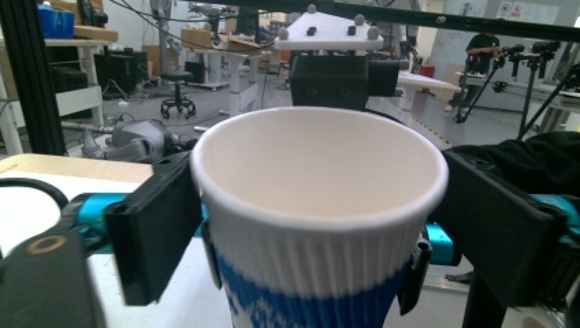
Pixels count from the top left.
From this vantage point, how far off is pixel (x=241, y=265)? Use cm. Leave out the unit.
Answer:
7.1
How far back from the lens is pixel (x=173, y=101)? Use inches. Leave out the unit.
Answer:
127.0
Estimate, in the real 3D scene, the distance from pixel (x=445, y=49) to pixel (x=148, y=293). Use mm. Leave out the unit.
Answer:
4432
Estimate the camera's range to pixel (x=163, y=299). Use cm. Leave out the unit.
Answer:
28.3
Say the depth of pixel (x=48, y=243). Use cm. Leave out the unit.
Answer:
6.1
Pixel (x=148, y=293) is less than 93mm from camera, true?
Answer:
Yes
